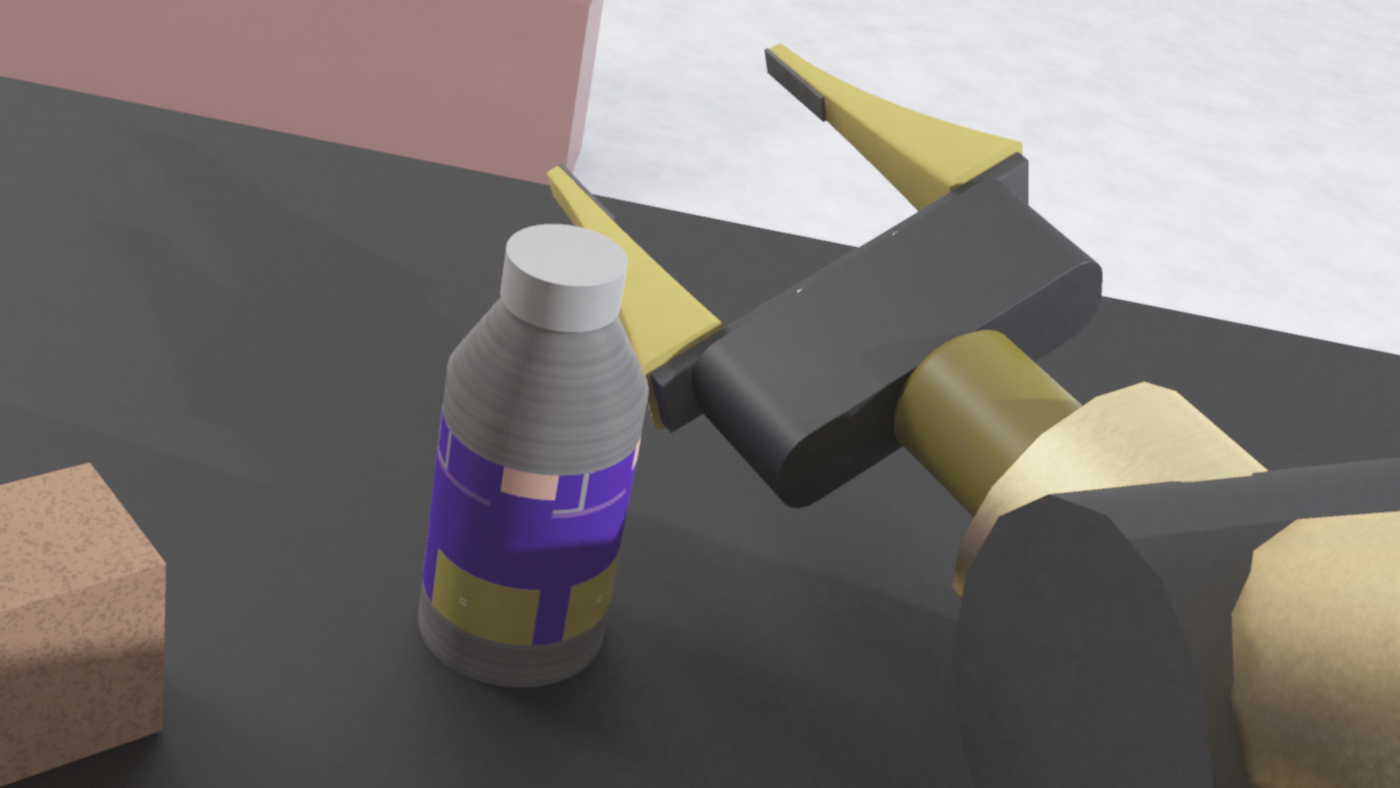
Along the camera's viewing axis, the bottle @ column 534, row 466 is 462 millimeters out.
The straight-line distance between point column 986, row 462 and the bottle @ column 534, row 466 is 118 millimeters.
The 3D distance between point column 181, row 73 and point column 643, row 483 comes to 1627 millimeters.
The camera is separated from point column 986, row 462 by 488 millimeters.
Comparing point column 872, row 226 and point column 1184, row 707, the more distant object is point column 872, row 226.
Between point column 516, row 565 and point column 181, row 73, the nearer to the camera turns out to be point column 516, row 565.
